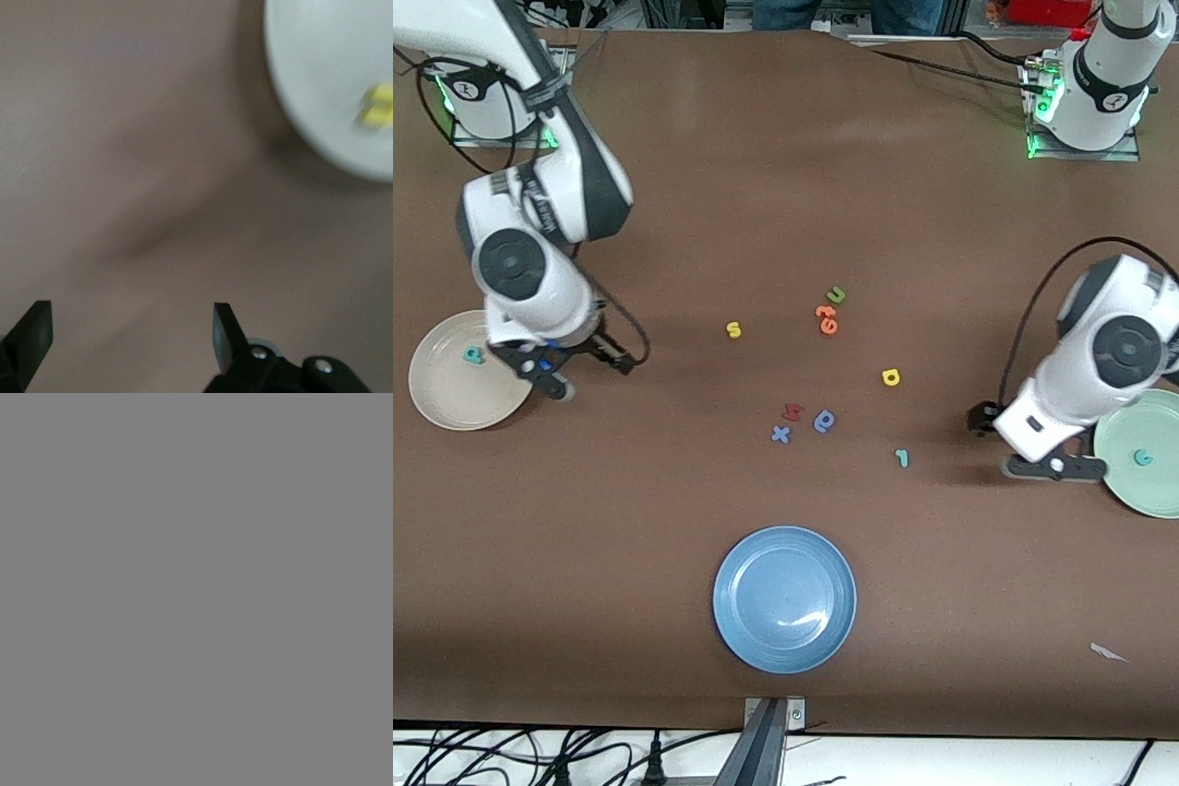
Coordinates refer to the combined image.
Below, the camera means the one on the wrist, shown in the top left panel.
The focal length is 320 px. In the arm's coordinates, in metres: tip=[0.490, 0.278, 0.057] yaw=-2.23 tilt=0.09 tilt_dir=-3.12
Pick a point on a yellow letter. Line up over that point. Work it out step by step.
Yellow letter: at (384, 106)
Going straight down, the gripper lands at: (134, 265)
Error right in the picture ≈ 0.165 m
Error up in the picture ≈ 0.109 m
Picture right, in the arm's axes = (cos(yaw), sin(yaw)) = (cos(-2.23), sin(-2.23)) = (-0.612, -0.790)
Picture up, in the arm's axes = (-sin(yaw), cos(yaw)) = (0.790, -0.612)
Move = error right × picture right + error up × picture up = 0.165 × (-0.612, -0.790) + 0.109 × (0.790, -0.612) = (-0.015, -0.197) m
Target = tip + move = (0.490, 0.278) + (-0.015, -0.197) = (0.475, 0.081) m
Distance to move = √((-0.015)² + (-0.197)²) = 0.198 m
Lined up before the move (within 0.02 m)? 0.198 ≥ 0.02, so no
